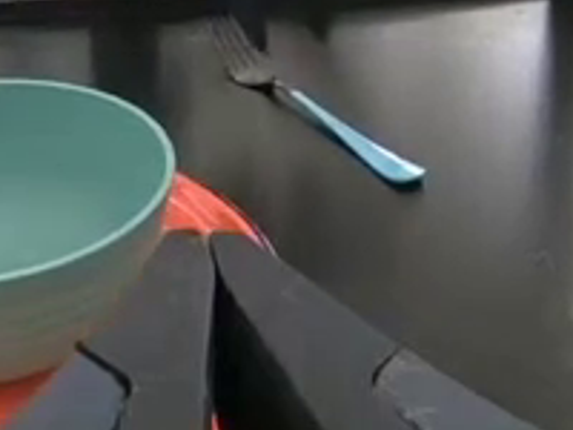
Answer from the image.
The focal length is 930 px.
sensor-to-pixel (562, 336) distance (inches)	15.3
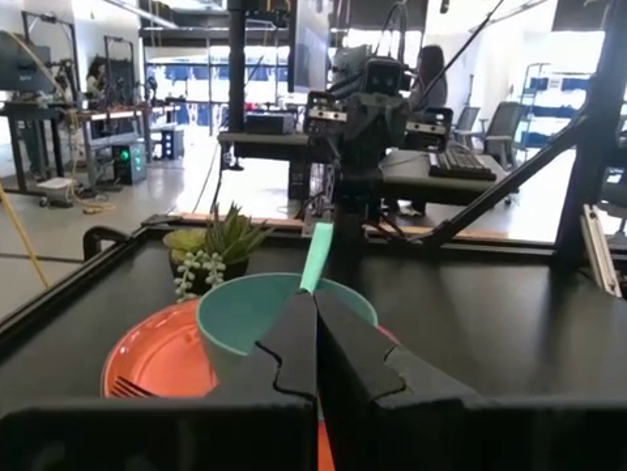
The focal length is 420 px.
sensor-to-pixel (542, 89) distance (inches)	174.8
